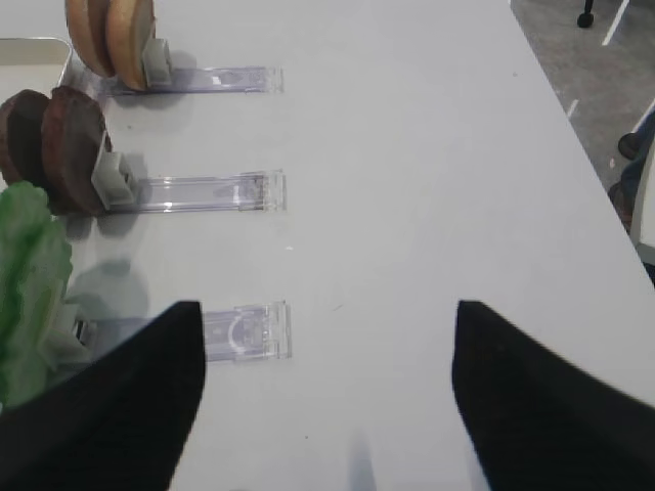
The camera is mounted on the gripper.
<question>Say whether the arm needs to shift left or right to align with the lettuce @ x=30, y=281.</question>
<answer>left</answer>
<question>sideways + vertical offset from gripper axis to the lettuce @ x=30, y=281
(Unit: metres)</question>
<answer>0.14 m to the left and 0.04 m down</answer>
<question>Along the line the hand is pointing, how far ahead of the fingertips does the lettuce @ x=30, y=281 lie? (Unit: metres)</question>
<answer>~0.11 m</answer>
